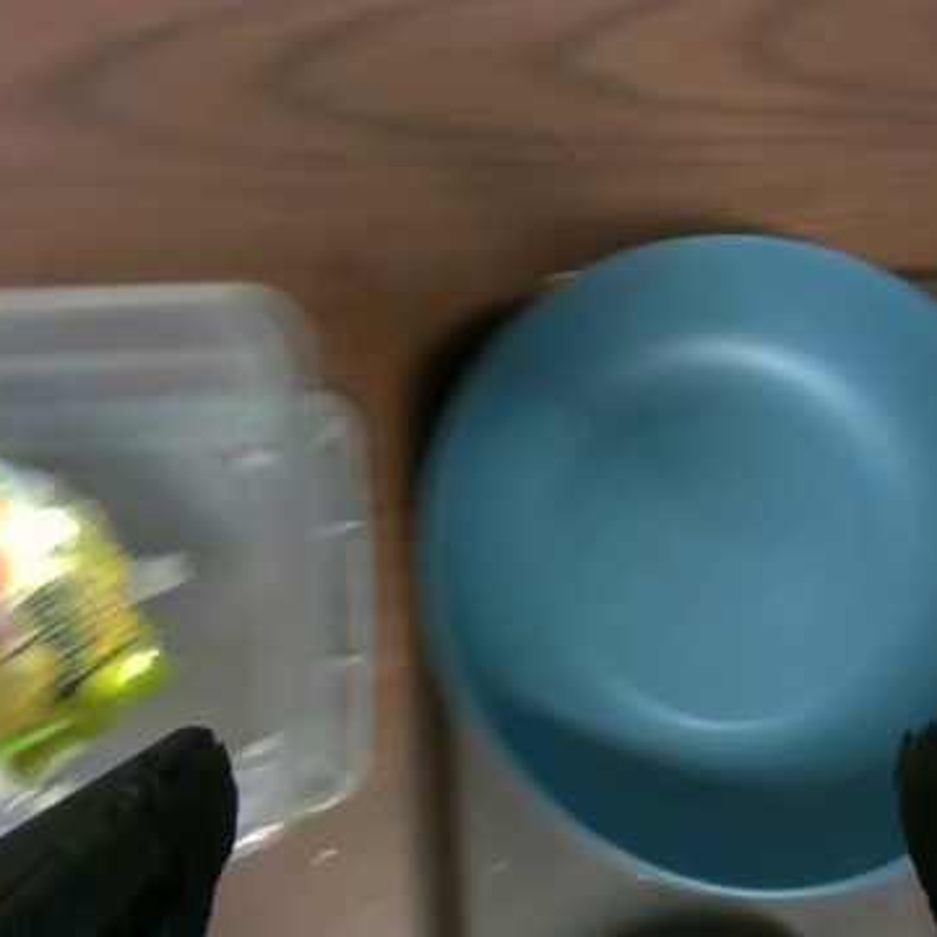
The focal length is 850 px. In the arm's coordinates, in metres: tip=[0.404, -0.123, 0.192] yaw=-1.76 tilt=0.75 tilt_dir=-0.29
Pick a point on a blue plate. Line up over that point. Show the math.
Blue plate: at (753, 560)
Where the gripper would land: (507, 737)
Gap right in the image ~ 0.087 m
Gap up in the image ~ 0.060 m
Image right, in the arm's axes = (cos(yaw), sin(yaw)) = (cos(-1.76), sin(-1.76)) = (-0.188, -0.982)
Image up, in the arm's axes = (-sin(yaw), cos(yaw)) = (0.982, -0.188)
Move = gap right * image right + gap up * image up = 0.087 * (-0.188, -0.982) + 0.060 * (0.982, -0.188) = (0.043, -0.097) m
New position = tip + move = (0.404, -0.123) + (0.043, -0.097) = (0.447, -0.220) m
Length of the move = sqrt(0.043**2 + (-0.097)**2) = 0.106 m
Lined up before moving (within 0.02 m)? 0.106 >= 0.02, so no
